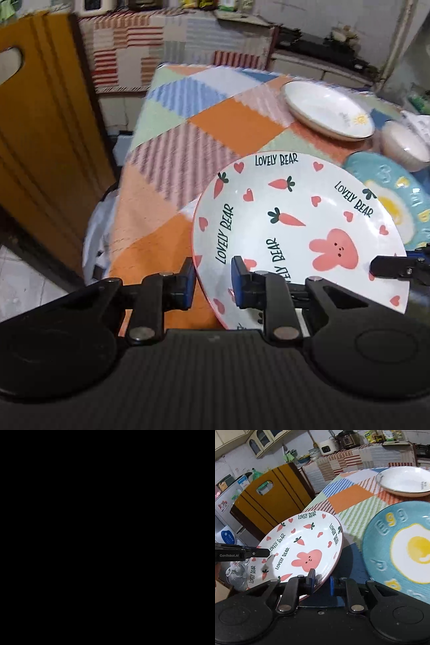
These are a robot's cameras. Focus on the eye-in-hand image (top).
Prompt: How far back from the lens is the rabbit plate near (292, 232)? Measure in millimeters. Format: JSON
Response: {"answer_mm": 207}

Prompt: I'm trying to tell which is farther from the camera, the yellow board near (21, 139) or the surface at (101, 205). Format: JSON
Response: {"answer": "surface at (101, 205)"}

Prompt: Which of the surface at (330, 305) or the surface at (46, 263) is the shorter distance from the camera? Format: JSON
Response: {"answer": "surface at (330, 305)"}

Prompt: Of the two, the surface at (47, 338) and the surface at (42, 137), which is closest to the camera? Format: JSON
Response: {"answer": "surface at (47, 338)"}

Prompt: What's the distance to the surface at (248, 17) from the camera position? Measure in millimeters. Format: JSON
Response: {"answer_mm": 1005}

